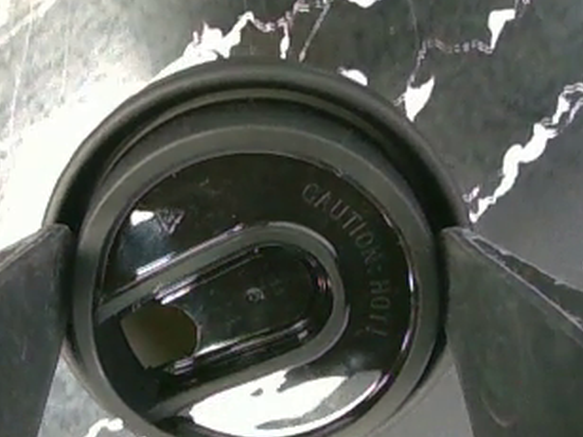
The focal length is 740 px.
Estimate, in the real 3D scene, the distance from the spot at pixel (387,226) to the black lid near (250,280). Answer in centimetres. around 2.9 centimetres
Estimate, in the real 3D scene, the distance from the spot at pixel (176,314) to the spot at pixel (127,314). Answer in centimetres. around 1.0 centimetres
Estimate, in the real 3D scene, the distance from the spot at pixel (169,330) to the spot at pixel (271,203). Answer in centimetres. around 3.4 centimetres
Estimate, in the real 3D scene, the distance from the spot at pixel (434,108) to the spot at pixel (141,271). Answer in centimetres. around 12.6 centimetres
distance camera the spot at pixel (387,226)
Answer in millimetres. around 143 millimetres
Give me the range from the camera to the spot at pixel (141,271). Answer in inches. around 5.7 inches
